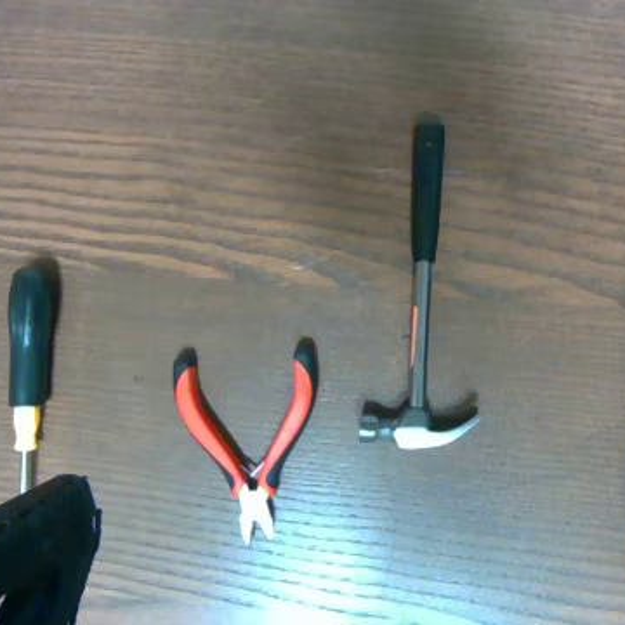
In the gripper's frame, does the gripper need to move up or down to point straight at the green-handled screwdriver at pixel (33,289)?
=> down
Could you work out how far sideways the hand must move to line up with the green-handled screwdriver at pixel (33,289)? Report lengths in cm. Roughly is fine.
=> left 18cm
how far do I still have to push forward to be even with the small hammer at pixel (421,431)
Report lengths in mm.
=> about 175mm
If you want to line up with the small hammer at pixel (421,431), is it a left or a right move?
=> right
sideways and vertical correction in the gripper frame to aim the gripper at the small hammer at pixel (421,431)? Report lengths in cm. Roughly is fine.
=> right 3cm and down 12cm
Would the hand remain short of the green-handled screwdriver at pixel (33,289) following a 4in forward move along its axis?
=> yep
